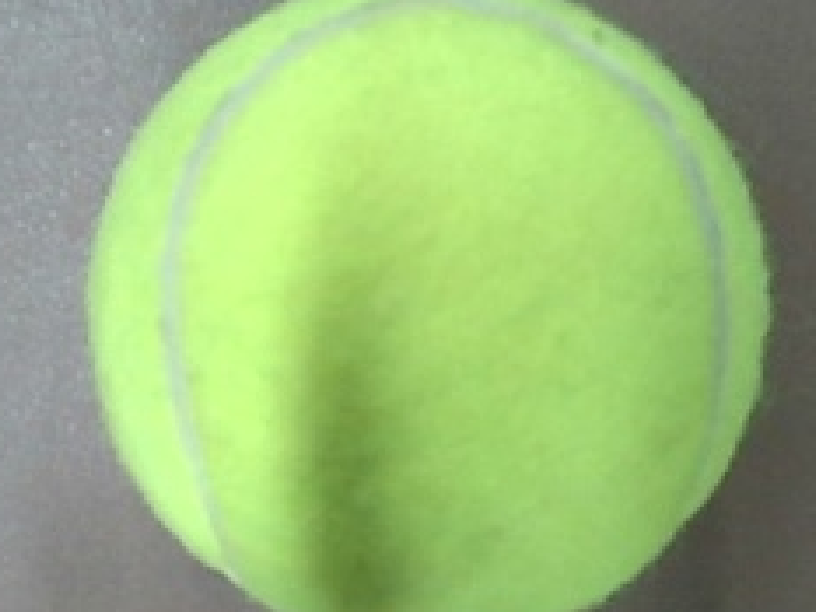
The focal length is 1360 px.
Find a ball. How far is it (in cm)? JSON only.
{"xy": [429, 312], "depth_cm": 10.6}
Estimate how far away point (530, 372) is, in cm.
10.8
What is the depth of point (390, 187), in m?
0.105
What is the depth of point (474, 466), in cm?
10.9
